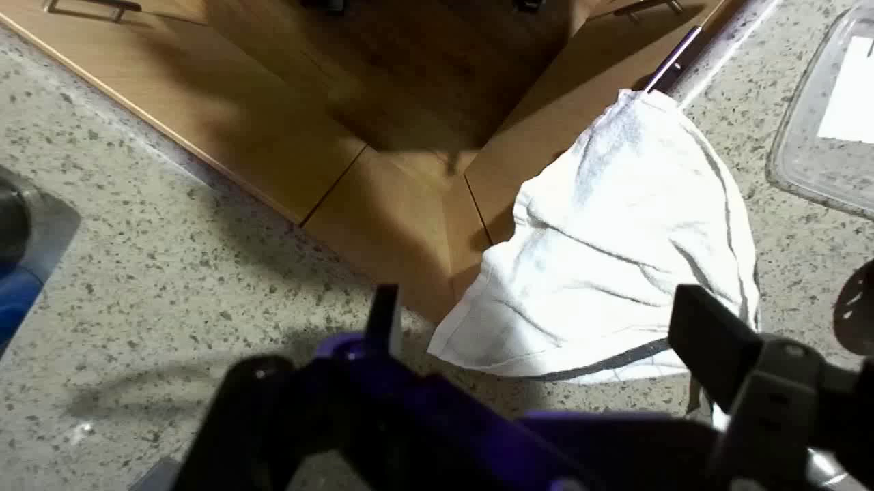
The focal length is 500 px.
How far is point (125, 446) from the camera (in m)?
0.496
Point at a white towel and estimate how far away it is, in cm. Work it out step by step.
Position in the image: (615, 238)
Opposite edges: (512, 377), (729, 170)
Apparent size = sqrt((729 - 512)^2 + (377 - 170)^2) = 300 px
True size ≈ 26.2 cm
Depth = focal length * true size / apparent size = 500 * 26.2 / 300 = 43.7 cm
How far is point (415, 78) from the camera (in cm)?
126.4
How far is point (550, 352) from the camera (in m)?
0.469
